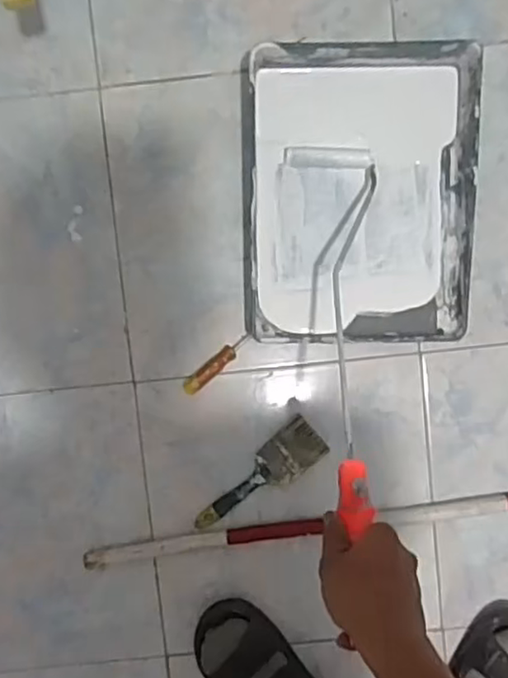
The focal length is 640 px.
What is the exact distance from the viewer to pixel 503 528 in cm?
87.6

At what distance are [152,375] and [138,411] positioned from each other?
5.2 cm

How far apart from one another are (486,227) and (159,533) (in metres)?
0.60

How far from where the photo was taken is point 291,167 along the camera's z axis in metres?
0.84

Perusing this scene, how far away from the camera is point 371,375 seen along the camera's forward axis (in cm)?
86.9

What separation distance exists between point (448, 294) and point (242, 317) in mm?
267

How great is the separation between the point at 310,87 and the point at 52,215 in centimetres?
37.1

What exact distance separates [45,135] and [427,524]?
733mm

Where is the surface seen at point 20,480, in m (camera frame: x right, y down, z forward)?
(-0.320, 0.193, 0.849)

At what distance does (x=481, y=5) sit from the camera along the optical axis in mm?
863

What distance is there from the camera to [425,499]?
2.874ft

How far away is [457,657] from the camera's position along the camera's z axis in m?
0.87

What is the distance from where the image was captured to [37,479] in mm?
851

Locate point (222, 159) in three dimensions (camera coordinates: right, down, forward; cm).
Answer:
(-4.3, -23.4, 85.7)

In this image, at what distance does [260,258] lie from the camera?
32.67 inches

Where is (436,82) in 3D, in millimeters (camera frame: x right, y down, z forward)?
(229, -322, 846)

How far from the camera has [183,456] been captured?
2.813ft

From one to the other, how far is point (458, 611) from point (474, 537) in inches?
4.23
